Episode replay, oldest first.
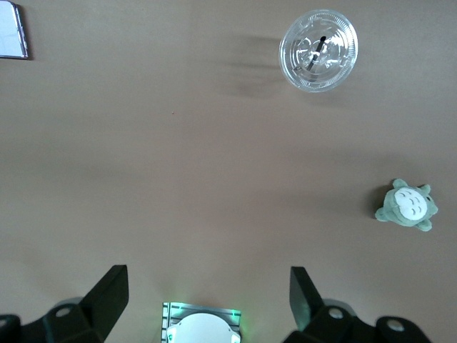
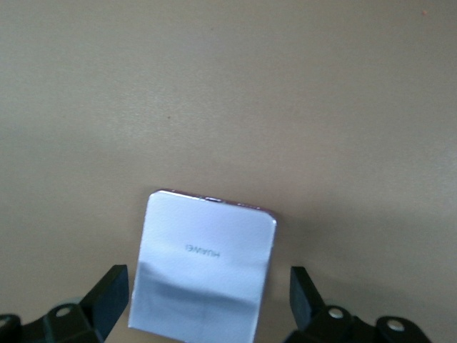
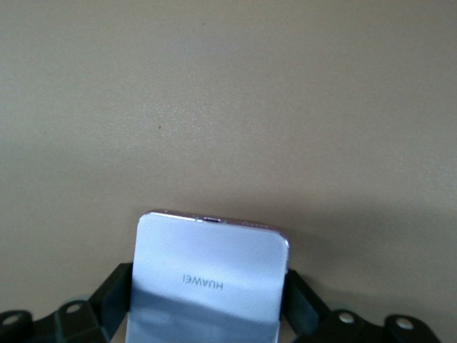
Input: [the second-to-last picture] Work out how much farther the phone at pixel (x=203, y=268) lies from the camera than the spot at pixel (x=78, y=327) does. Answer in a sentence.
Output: The range offset of the phone at pixel (x=203, y=268) beyond the spot at pixel (x=78, y=327) is 59 millimetres.
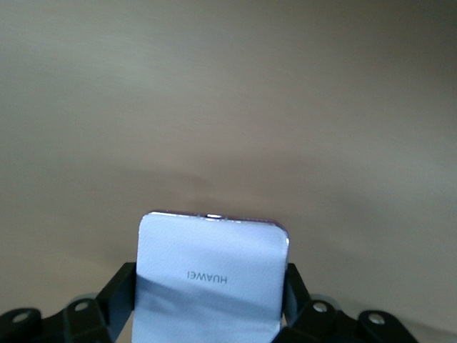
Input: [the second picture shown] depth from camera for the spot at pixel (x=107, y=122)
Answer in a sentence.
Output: The distance from the camera to the spot at pixel (x=107, y=122) is 174 millimetres.
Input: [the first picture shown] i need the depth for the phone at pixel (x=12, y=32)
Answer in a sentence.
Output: In camera coordinates, the phone at pixel (x=12, y=32) has a depth of 469 millimetres.
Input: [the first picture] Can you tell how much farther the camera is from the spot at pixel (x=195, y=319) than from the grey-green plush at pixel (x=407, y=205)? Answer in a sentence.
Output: The spot at pixel (x=195, y=319) sits deeper in the scene than the grey-green plush at pixel (x=407, y=205), by 154 millimetres.
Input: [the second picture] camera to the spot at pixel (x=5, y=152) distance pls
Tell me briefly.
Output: The depth of the spot at pixel (x=5, y=152) is 178 millimetres.
